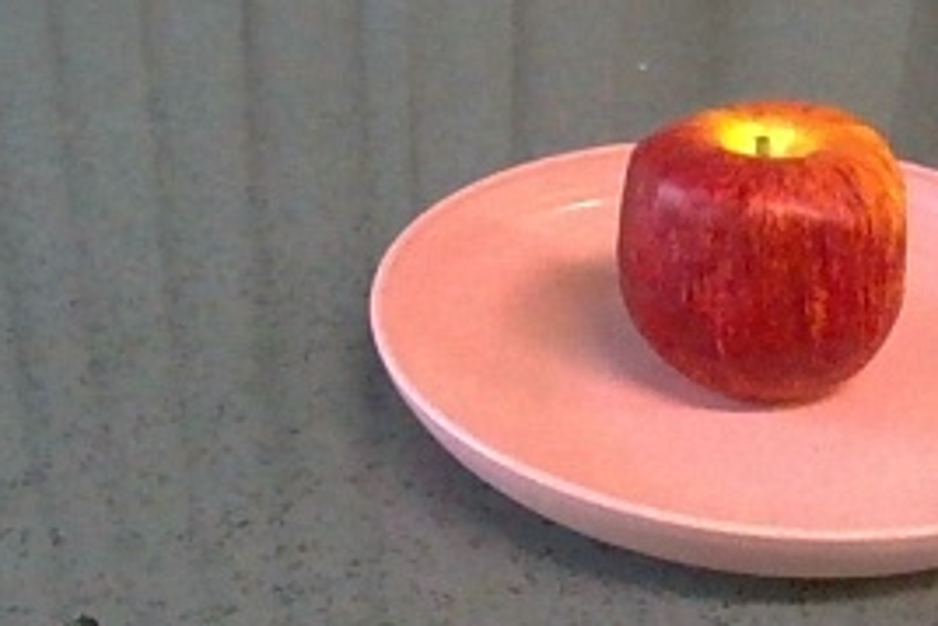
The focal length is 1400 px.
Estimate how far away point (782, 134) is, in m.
0.33
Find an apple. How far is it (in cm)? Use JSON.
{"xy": [761, 211], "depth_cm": 30.8}
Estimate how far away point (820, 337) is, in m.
0.32
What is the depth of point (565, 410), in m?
0.34
